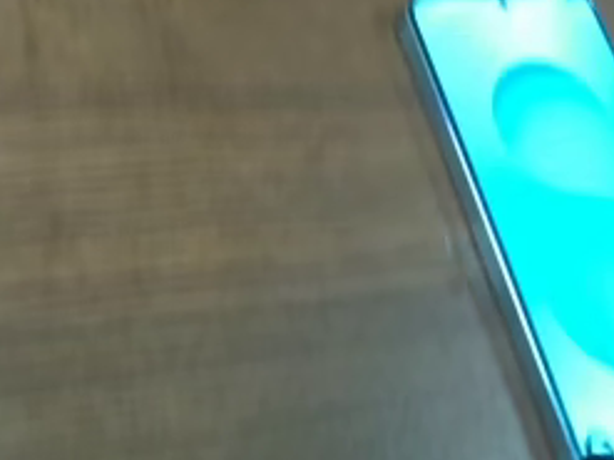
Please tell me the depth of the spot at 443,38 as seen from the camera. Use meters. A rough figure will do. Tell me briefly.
In camera coordinates, the spot at 443,38 has a depth of 0.24 m.
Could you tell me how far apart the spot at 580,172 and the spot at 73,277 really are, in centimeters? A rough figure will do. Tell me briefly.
The spot at 580,172 and the spot at 73,277 are 15 cm apart.
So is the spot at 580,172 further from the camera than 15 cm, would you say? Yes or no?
yes
